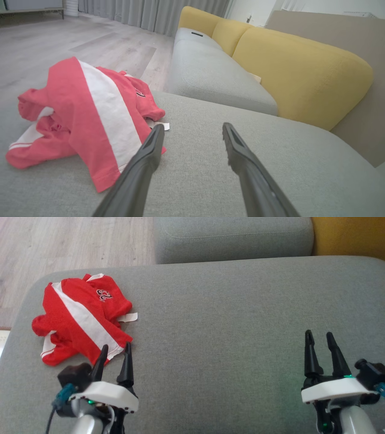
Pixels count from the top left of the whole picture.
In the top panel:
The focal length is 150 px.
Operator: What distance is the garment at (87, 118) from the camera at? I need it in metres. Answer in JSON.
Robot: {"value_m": 0.184}
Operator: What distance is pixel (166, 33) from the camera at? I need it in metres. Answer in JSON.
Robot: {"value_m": 3.382}
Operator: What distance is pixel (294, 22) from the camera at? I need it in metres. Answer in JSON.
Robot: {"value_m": 1.258}
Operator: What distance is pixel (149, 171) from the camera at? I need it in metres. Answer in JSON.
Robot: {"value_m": 0.076}
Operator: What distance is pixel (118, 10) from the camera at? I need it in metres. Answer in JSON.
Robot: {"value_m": 3.016}
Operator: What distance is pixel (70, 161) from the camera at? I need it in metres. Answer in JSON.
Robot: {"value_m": 0.203}
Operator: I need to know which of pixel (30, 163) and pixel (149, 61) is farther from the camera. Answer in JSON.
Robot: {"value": "pixel (149, 61)"}
